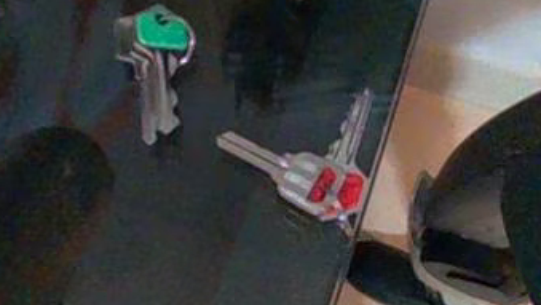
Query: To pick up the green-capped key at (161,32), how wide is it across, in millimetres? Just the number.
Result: 20
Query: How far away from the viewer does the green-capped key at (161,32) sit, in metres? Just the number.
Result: 0.246
